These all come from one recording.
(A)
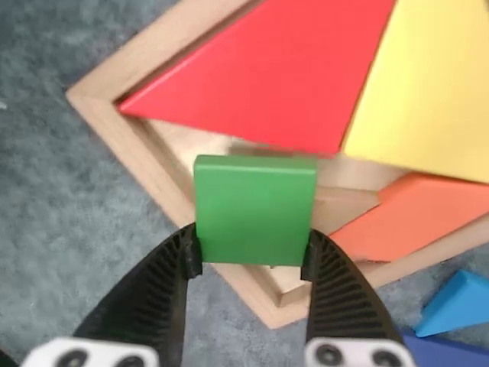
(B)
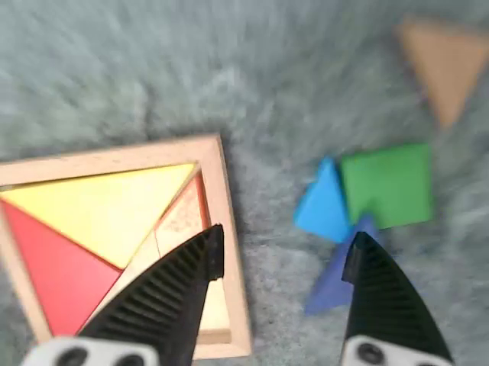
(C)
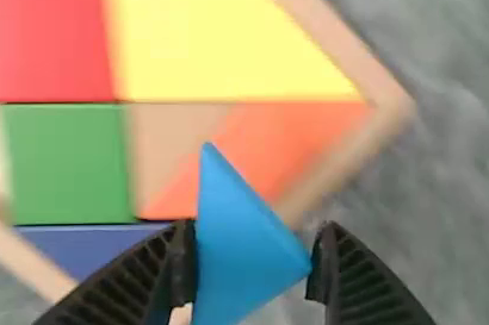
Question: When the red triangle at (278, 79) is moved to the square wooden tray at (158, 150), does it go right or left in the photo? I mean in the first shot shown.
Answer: left

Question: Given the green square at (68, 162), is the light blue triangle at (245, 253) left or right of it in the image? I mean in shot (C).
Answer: right

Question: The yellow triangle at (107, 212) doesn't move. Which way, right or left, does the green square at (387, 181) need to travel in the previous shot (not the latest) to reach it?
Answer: left

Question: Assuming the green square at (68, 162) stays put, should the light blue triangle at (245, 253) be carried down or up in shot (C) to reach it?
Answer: up

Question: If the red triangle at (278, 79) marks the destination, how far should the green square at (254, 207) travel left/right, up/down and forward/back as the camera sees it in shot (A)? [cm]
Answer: right: 0.7 cm; up: 3.7 cm; back: 1.0 cm

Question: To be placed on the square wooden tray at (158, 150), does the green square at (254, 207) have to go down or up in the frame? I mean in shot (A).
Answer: up

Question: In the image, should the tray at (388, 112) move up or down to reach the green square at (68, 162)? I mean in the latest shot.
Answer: down

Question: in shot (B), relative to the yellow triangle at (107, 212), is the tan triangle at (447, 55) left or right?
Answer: right

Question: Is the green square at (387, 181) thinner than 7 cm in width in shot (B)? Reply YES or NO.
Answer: YES

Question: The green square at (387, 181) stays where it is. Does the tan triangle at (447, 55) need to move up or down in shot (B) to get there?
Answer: down

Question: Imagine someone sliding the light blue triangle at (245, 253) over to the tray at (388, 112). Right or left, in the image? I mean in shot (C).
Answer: right

